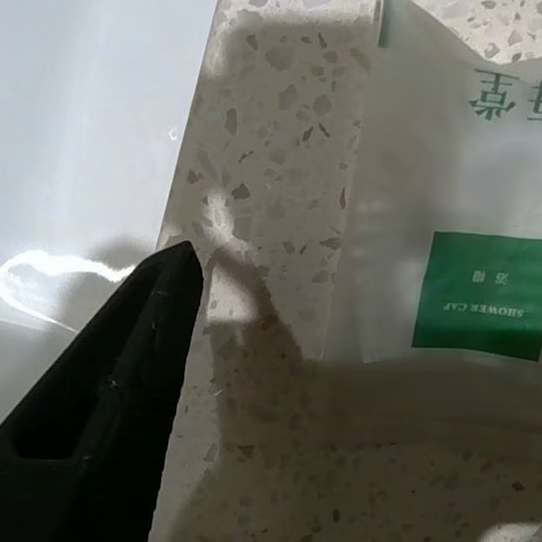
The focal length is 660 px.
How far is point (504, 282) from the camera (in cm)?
13.9
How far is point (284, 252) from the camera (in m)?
0.144
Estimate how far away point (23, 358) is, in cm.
15.9
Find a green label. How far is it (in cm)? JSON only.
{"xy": [491, 279], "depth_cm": 13.9}
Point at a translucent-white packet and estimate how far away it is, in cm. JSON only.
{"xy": [504, 185], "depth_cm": 12.8}
